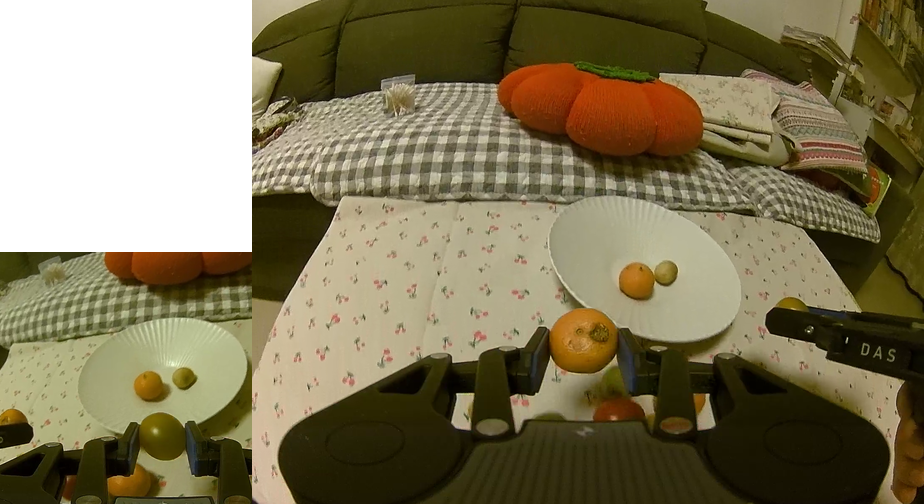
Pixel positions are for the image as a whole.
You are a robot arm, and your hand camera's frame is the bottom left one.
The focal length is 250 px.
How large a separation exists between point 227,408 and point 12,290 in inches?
38.96

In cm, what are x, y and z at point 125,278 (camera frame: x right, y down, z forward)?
(-0.6, -20.1, 48.5)

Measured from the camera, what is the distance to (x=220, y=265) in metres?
0.377

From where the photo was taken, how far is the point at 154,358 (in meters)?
0.364

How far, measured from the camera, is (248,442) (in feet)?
0.754

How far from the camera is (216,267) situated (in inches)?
15.00

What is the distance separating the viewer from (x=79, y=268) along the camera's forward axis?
0.772 metres

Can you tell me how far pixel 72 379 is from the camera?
419 mm

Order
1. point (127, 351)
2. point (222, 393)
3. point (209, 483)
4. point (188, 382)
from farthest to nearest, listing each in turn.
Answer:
point (127, 351)
point (188, 382)
point (222, 393)
point (209, 483)

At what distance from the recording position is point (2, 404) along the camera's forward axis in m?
0.430

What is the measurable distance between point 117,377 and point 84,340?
0.602 feet

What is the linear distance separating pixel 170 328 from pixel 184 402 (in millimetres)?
133

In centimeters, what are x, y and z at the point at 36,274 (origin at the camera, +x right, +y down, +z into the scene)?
(-44.1, -48.0, 108.2)

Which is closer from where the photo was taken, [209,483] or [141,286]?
[209,483]

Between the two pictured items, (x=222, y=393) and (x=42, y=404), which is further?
(x=42, y=404)

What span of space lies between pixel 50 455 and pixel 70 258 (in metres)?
1.053

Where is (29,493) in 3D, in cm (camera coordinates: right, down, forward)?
(-2.7, 3.2, 6.1)

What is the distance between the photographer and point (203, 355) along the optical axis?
0.328 metres

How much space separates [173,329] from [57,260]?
0.494m

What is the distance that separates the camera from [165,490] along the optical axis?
0.746 ft

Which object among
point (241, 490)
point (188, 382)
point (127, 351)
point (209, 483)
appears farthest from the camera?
point (127, 351)

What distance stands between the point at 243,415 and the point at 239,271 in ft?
0.996

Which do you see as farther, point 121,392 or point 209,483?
point 121,392
